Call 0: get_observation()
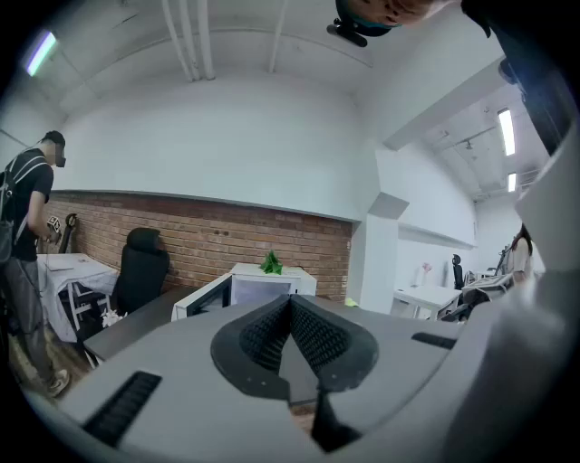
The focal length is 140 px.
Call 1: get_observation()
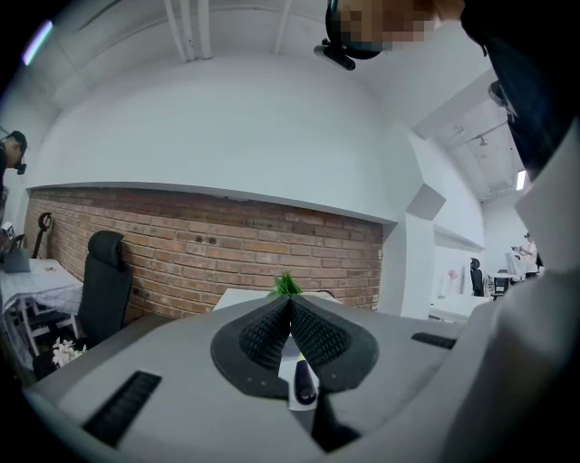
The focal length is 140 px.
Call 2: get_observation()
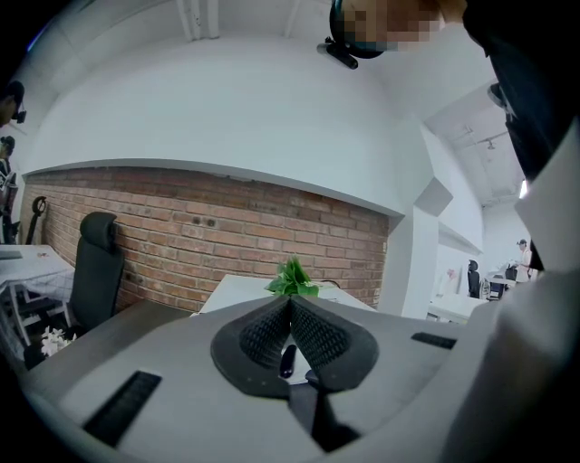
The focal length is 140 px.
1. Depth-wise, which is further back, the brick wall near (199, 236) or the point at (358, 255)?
the point at (358, 255)
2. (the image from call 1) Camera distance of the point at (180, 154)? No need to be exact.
50 centimetres
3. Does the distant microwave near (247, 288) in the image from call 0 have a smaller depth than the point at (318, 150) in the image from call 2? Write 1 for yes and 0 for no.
0
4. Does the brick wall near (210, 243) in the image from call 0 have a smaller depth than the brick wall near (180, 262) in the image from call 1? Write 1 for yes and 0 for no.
0
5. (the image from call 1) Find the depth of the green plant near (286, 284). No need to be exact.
37 centimetres
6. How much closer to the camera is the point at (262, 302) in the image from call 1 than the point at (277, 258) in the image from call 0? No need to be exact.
62 centimetres
